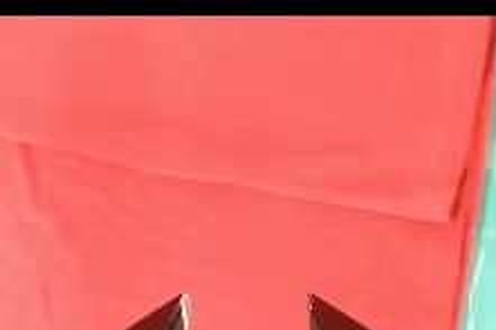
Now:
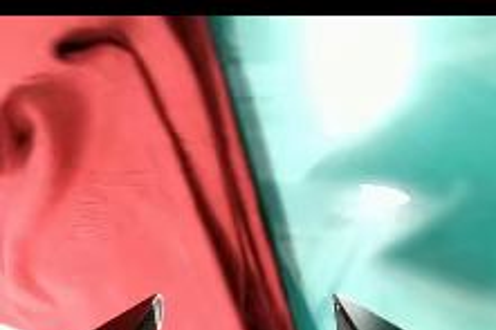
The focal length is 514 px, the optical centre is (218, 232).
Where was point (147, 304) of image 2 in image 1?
on the gripper
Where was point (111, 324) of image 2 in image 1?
on the gripper
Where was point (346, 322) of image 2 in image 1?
on the gripper
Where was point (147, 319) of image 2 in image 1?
on the gripper
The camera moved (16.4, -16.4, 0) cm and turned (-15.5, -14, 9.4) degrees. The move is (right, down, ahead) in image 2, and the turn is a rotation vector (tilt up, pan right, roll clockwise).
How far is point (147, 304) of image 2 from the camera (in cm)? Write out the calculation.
In image 1: it moves with the camera, so can't triangulate
Estimated depth ~ 15.6 cm
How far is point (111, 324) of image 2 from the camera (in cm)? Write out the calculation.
In image 1: it moves with the camera, so can't triangulate
Estimated depth ~ 14.0 cm
